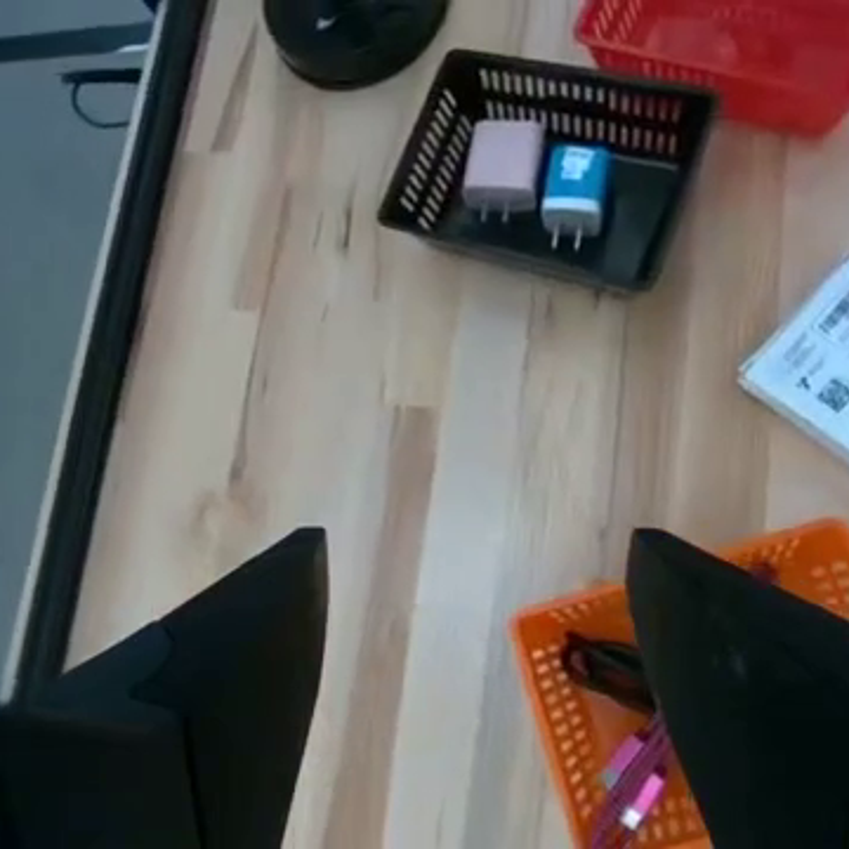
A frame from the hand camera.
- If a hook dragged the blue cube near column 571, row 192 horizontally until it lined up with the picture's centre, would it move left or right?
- left
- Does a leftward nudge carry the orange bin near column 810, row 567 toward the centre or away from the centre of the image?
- toward the centre
